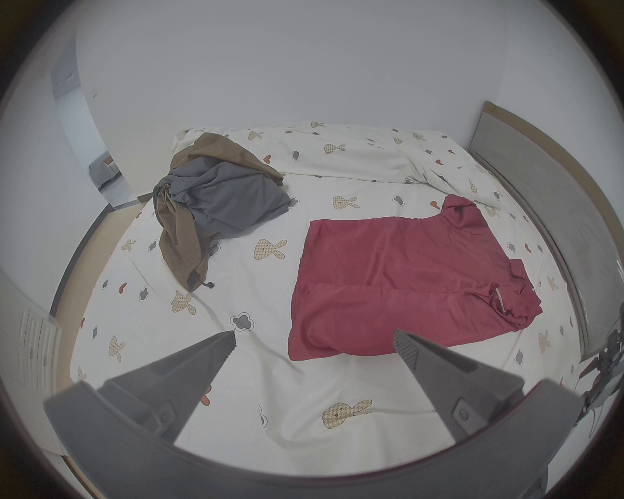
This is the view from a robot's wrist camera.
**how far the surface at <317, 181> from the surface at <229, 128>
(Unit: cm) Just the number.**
68.6

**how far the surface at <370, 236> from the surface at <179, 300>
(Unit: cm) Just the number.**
48.3

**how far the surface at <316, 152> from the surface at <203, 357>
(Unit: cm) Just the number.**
69.2

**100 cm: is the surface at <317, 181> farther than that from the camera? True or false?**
false

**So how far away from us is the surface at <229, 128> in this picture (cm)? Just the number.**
77.1

